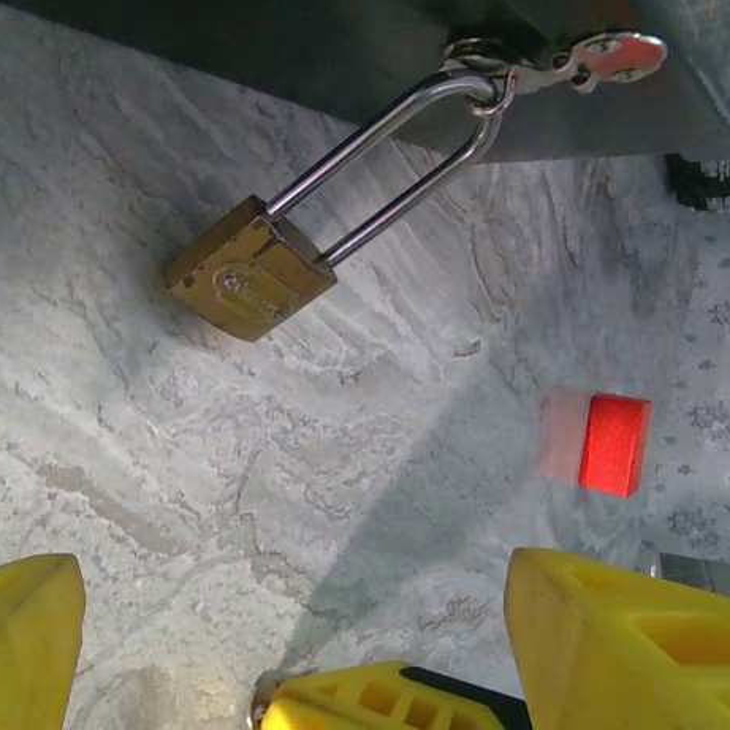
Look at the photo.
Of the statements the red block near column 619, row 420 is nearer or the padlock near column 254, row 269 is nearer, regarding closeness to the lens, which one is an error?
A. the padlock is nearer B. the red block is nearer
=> B
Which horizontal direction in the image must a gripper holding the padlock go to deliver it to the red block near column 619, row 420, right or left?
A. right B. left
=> A
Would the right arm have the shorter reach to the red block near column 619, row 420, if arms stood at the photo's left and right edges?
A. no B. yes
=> B
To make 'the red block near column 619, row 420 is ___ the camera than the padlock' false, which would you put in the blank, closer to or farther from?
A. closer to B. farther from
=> A
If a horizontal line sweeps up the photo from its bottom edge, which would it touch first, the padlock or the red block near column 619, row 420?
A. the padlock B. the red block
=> B
